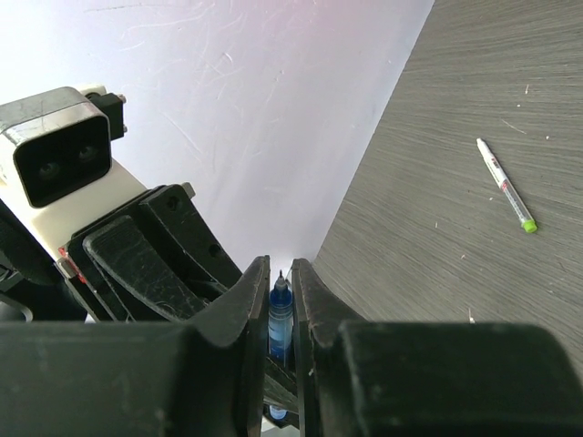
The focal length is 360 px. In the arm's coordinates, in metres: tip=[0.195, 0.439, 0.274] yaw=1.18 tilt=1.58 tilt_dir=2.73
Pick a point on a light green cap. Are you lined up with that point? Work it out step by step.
Light green cap: at (529, 225)
Where the gripper would land if it went straight down: right of the image
Error right in the image ≈ 0.011 m (measured in the arm's xy plane; from this camera angle, the point appears left of the landing spot)
Error up in the image ≈ 0.120 m
Image right, in the arm's axes = (cos(yaw), sin(yaw)) = (cos(1.18), sin(1.18)) = (0.381, 0.925)
Image up, in the arm's axes = (-sin(yaw), cos(yaw)) = (-0.925, 0.381)
Move = error right · image right + error up · image up = 0.011 · (0.381, 0.925) + 0.120 · (-0.925, 0.381) = (-0.107, 0.056) m
Goal = tip + move = (0.195, 0.439) + (-0.107, 0.056) = (0.088, 0.495) m
Length of the move = √((-0.107)² + 0.056²) = 0.121 m
Lined up (within 0.02 m)? 0.121 ≥ 0.02, so no
